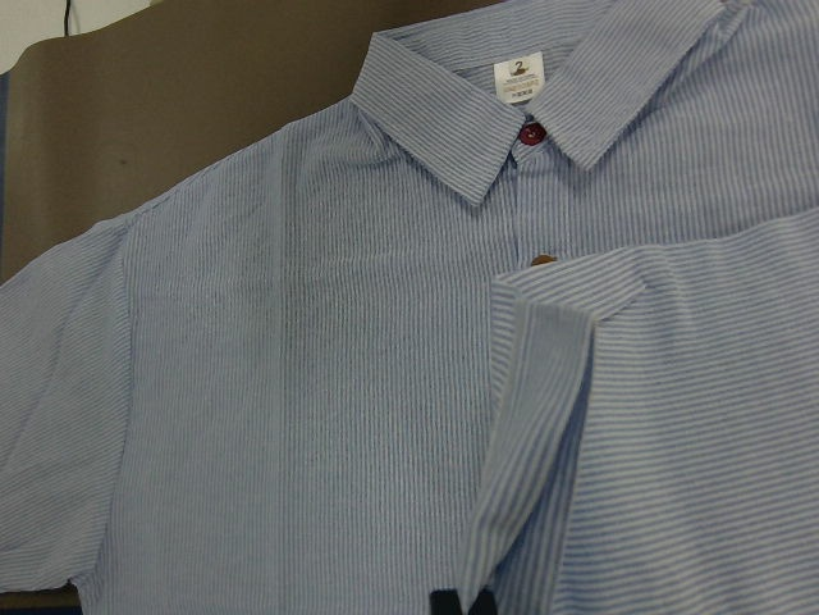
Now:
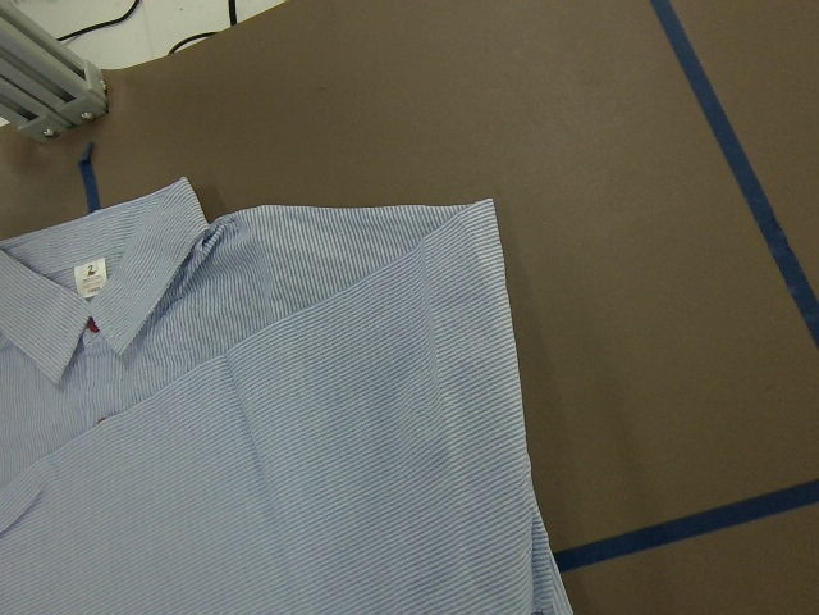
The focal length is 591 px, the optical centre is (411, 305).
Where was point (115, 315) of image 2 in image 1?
[566, 124]
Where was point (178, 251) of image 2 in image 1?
[680, 37]
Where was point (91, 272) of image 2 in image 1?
[520, 70]
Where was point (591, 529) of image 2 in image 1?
out of view
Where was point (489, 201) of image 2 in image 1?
out of view
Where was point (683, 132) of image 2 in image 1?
out of view
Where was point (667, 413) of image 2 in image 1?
out of view
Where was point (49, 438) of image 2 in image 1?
[456, 276]
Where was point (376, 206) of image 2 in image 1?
out of view
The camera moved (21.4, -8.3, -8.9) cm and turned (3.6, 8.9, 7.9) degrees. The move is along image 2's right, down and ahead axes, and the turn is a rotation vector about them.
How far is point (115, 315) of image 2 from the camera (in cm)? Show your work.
In image 1: (566, 124)
Lens distortion: small
Without the rotation = (566, 124) rotated by (-3.6, -8.9, -7.9) degrees = (447, 155)
Shift in x = 447 - 115 = 332 px
Pixels from centre = 447 - 411 = 36 px
Depth = (focal length * move right - pixels from centre * move ahead) / shift = (591 * 21.4 - 36 * (-8.9)) / 332 = (12647.4 - (-320.4)) / 332 = 12967.8 / 332 = 39.1 cm
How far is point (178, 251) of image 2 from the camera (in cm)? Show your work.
In image 1: (680, 37)
Lens distortion: small
Without the rotation = (680, 37) rotated by (-3.6, -8.9, -7.9) degrees = (537, 67)
Shift in x = 537 - 178 = 359 px
Pixels from centre = 537 - 411 = 126 px
Depth = (focal length * move right - pixels from centre * move ahead) / shift = (591 * 21.4 - 126 * (-8.9)) / 359 = (12647.4 - (-1121.4)) / 359 = 13768.8 / 359 = 38.4 cm
